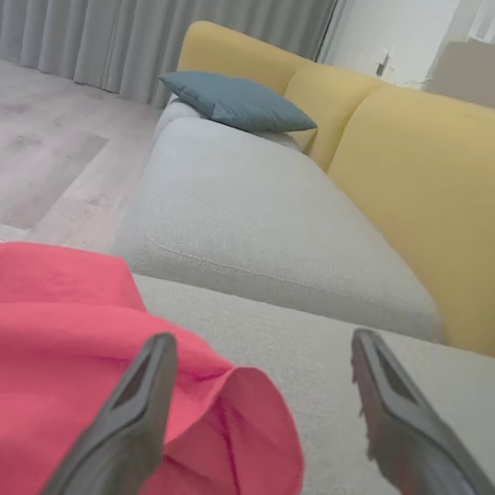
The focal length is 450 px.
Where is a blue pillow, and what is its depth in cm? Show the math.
Pixel: (235, 101)
Edge pixels: (160, 78), (315, 126)
Span in pixels = √((315 − 160)² + (126 − 78)²) = 162 px
Physical span ≈ 64.5 cm
Distance from the camera = focal length × physical span / span in pixels = 450 × 64.5 / 162 = 179.2 cm
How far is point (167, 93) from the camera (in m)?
3.44
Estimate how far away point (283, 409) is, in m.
0.23
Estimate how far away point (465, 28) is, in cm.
168.3
